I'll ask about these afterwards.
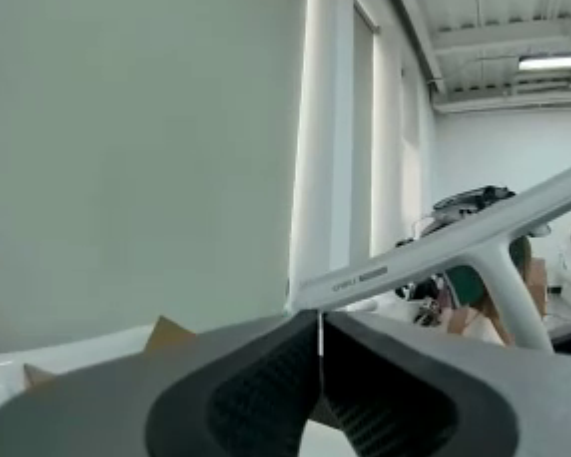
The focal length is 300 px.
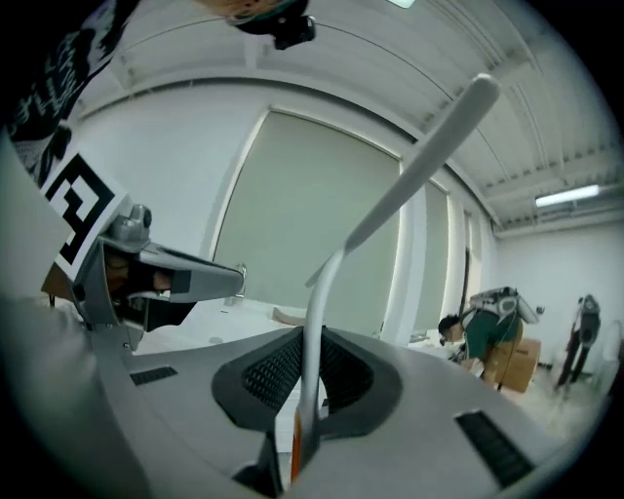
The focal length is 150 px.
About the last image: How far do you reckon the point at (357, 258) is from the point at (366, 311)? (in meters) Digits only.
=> 0.48
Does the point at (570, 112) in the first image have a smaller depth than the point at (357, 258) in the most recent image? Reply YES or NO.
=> NO
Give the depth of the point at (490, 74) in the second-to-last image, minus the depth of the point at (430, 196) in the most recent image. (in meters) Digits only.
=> 1.16
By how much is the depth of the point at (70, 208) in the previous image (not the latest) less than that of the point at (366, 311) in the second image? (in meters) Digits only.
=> 0.58
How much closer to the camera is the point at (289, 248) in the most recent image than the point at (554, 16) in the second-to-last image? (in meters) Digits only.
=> 0.51
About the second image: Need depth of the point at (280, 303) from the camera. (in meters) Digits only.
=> 1.04
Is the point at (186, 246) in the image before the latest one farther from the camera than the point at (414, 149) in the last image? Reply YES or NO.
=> NO
